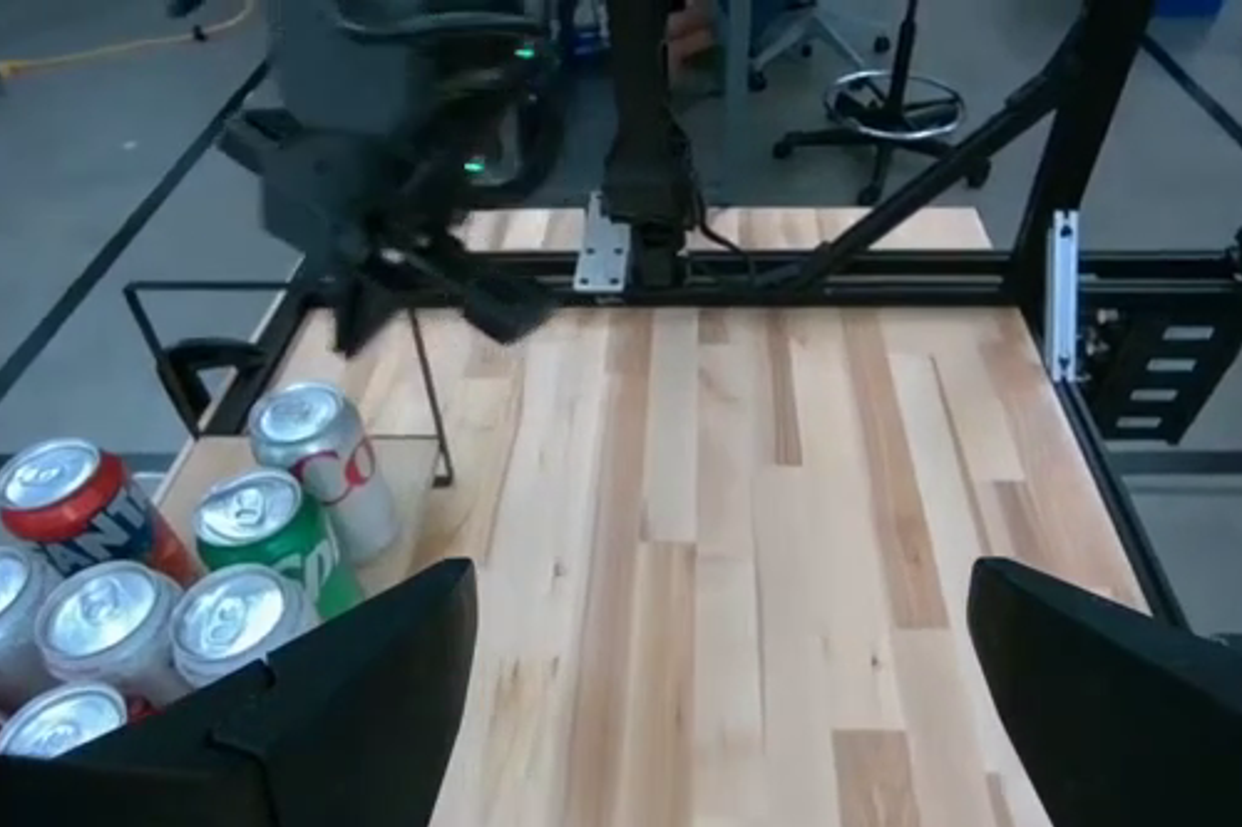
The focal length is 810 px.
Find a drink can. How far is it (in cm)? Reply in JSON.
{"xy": [309, 433], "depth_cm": 46.8}
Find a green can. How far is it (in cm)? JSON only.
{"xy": [259, 525], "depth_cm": 41.8}
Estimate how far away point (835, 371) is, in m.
0.741
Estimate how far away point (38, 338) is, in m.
2.029
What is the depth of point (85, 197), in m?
2.544
